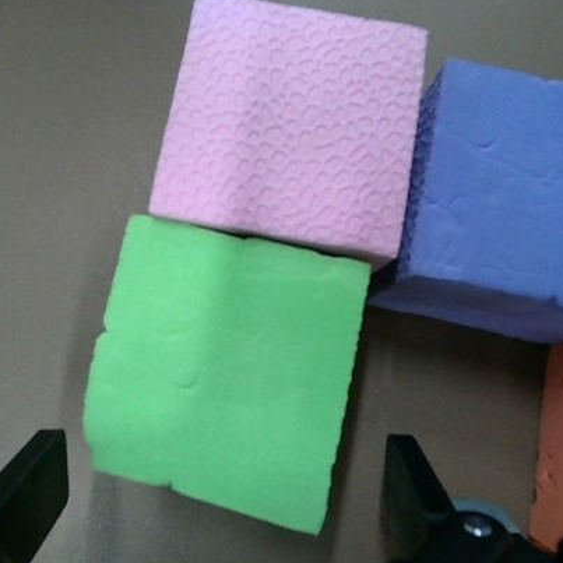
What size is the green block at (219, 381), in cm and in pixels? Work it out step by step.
Actual size ≈ 5.9 cm
Edge pixels: (197, 497), (248, 239)
Size in the image = √((248 - 197)² + (497 - 239)²) = 263 px
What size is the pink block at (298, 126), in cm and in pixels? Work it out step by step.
Actual size ≈ 5.9 cm
Edge pixels: (173, 102), (411, 149)
Size in the image = √((411 - 173)² + (149 - 102)²) = 243 px
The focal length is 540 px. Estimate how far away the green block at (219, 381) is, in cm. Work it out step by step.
Distance from the camera = focal length × actual size / size in the image = 540 × 5.9 / 263 = 12.1 cm
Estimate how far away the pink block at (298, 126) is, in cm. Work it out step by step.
Distance from the camera = focal length × actual size / size in the image = 540 × 5.9 / 243 = 13.1 cm
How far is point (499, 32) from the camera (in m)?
0.20
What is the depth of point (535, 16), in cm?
20.2
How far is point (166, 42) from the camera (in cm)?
20.3
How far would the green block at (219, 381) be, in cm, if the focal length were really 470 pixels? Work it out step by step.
Distance from the camera = focal length × actual size / size in the image = 470 × 5.9 / 263 = 10.5 cm
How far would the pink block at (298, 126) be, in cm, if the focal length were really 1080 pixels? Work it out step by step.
Distance from the camera = focal length × actual size / size in the image = 1080 × 5.9 / 243 = 26.2 cm
